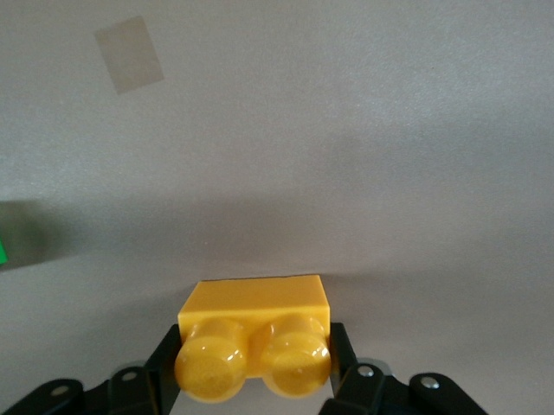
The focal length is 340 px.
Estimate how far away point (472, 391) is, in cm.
18.4
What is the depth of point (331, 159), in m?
0.16
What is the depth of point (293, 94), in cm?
15.9
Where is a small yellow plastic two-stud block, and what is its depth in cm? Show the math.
Location: (256, 328)
Endpoints: (183, 343), (328, 335)
Span in the image = √((328 − 183)² + (343 − 335)²) = 145 px
True span ≈ 5.7 cm
Distance = focal length × true span ÷ span in the image = 340 × 5.7 ÷ 145 = 13.4 cm
